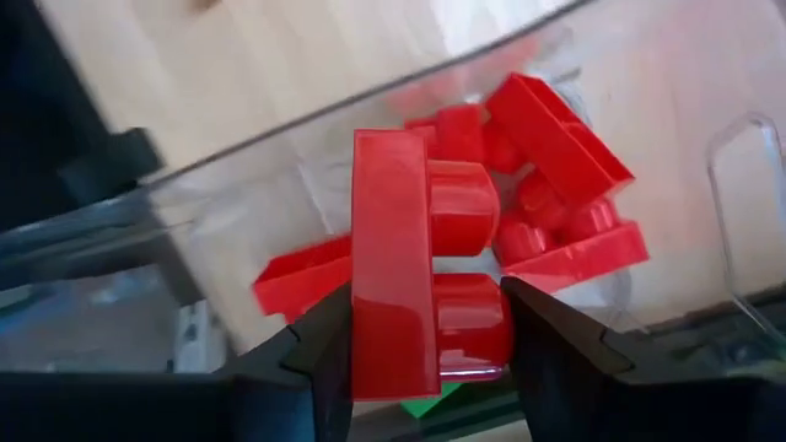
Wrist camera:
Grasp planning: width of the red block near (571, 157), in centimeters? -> About 2.6 cm, judging by the image.
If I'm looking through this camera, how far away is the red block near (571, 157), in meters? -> About 0.166 m.
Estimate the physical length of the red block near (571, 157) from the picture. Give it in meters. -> Maybe 0.066 m.
